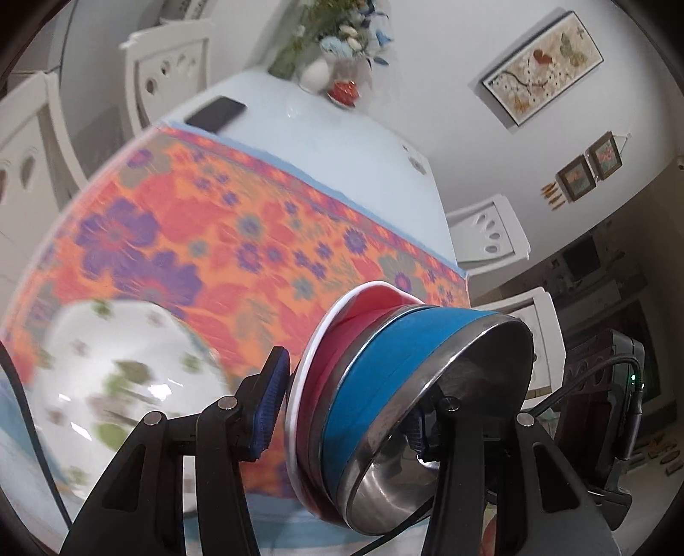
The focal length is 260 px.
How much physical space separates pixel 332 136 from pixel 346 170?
0.139 m

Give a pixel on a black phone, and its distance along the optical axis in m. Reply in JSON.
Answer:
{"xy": [216, 112], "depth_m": 0.412}

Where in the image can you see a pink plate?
(338, 342)

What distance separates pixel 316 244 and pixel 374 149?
50.4 centimetres

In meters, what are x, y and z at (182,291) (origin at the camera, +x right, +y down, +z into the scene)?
(-0.173, 0.007, 0.254)

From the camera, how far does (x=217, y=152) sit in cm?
36.9

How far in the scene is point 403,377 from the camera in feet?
0.254

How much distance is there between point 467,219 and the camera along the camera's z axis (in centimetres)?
99.3

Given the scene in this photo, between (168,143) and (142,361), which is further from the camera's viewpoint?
(168,143)

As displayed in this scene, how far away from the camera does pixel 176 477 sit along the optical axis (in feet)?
0.168

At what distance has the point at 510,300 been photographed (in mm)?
738

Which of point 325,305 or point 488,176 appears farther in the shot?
point 488,176

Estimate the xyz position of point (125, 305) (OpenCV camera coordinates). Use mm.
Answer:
(-188, 18, 174)

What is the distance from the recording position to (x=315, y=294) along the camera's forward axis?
1.158ft

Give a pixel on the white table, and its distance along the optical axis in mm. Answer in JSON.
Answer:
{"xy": [342, 141], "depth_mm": 633}

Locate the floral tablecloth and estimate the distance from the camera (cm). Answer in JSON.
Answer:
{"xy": [222, 223], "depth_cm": 32.1}

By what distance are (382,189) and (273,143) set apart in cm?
28.9

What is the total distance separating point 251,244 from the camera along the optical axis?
1.086ft

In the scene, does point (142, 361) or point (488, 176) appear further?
point (488, 176)

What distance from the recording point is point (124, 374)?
0.571ft

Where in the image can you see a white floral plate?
[120, 377]

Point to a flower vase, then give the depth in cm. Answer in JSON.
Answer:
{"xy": [315, 76], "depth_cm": 65.8}

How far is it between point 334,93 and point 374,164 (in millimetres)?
347
